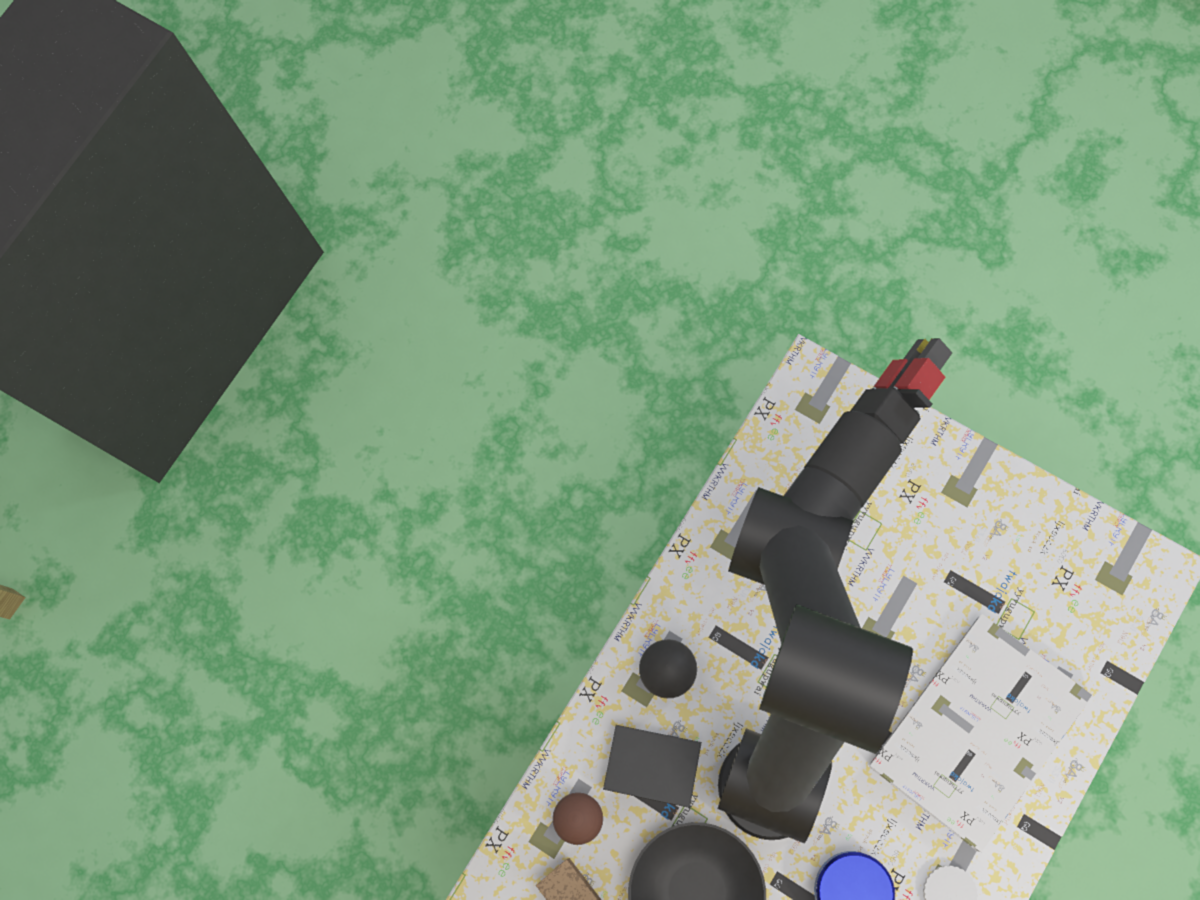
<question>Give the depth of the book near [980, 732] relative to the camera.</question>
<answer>1.47 m</answer>
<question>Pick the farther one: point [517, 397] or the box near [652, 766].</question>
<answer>point [517, 397]</answer>
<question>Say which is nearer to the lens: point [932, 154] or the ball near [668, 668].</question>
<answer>the ball near [668, 668]</answer>
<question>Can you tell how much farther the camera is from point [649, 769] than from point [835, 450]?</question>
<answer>0.22 m</answer>
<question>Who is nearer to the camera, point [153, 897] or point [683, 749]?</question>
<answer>point [683, 749]</answer>
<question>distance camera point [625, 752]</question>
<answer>1.49 m</answer>
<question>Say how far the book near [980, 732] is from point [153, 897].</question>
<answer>1.41 m</answer>
